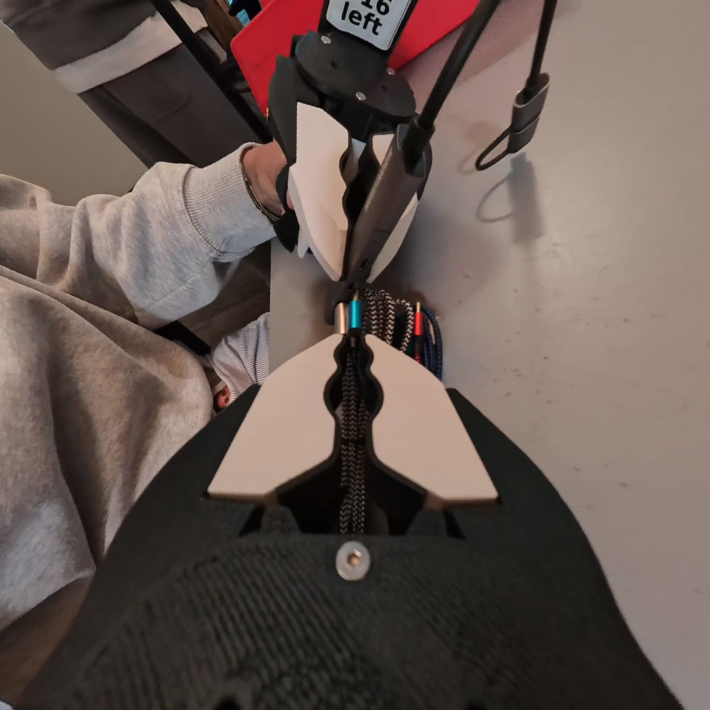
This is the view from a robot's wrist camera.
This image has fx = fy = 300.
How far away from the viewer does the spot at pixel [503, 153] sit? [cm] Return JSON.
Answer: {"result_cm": 20.1}
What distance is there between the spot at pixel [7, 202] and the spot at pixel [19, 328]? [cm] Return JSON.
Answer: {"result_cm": 18.2}
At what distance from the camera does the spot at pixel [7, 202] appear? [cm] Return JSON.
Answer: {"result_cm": 30.3}
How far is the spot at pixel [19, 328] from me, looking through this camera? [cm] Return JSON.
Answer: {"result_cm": 22.8}
